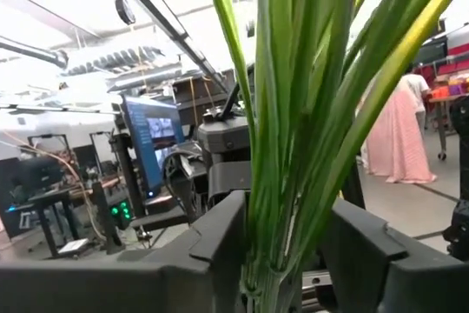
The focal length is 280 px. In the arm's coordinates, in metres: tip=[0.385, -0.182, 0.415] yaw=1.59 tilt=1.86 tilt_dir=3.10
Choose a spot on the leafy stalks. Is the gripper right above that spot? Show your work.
Leafy stalks: pixel (274, 130)
Going straight down, the gripper lands at: (295, 273)
Offset right in the image ≈ 0.003 m
Offset up in the image ≈ -0.020 m, ignoring height (the point only appears above the landing spot because of the viewpoint)
Image right, in the arm's axes = (cos(yaw), sin(yaw)) = (cos(1.59), sin(1.59)) = (-0.019, 1.000)
Image up, in the arm's axes = (-sin(yaw), cos(yaw)) = (-1.000, -0.019)
Move = offset right · image right + offset up · image up = 0.003 · (-0.019, 1.000) + (-0.020) · (-1.000, -0.019) = (0.020, 0.003) m
Goal = tip + move = (0.385, -0.182) + (0.020, 0.003) = (0.405, -0.179) m
Length of the move = √(0.020² + 0.003²) = 0.02022 m
Lined up (within 0.02 m)? 0.02022 ≥ 0.02, so no
